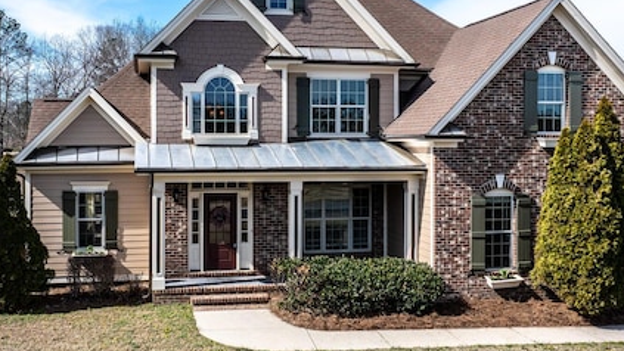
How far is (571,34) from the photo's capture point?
45.6 feet

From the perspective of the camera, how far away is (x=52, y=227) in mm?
13616

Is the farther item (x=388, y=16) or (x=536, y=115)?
(x=388, y=16)

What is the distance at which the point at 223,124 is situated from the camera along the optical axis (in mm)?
14206

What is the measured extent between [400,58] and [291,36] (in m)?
3.09

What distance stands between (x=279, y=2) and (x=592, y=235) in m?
9.61

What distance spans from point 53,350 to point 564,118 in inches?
491

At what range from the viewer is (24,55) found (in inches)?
1817

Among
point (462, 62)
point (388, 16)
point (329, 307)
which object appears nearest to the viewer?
point (329, 307)

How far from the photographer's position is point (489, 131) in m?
13.5

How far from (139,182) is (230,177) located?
2910 millimetres

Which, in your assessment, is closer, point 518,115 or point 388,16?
point 518,115

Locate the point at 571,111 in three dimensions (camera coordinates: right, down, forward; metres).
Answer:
(6.18, -1.56, 13.99)

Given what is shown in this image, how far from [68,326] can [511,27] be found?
12495 mm

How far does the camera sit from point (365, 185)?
51.5ft

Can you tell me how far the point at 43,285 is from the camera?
1224 centimetres

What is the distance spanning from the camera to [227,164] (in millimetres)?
13039

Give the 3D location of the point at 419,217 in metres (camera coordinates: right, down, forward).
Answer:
(2.60, 1.02, 13.98)

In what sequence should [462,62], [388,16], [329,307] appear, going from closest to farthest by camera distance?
[329,307] → [462,62] → [388,16]

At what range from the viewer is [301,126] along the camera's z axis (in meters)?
14.9

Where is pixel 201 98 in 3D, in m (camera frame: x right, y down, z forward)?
(-2.88, -2.02, 14.00)

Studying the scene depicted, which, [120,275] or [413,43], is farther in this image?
[413,43]

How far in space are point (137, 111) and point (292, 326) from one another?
7577 mm
